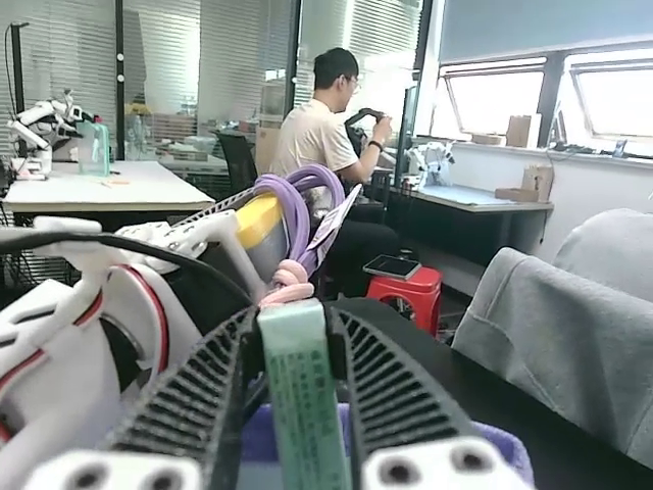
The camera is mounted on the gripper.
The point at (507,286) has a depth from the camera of 21.9 inches.
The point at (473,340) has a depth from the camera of 23.3 inches.
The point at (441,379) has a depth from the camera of 21.1 inches.
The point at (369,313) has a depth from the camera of 26.9 inches.
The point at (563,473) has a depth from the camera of 16.2 inches.
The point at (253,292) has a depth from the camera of 7.8 inches.
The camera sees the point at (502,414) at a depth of 19.0 inches.
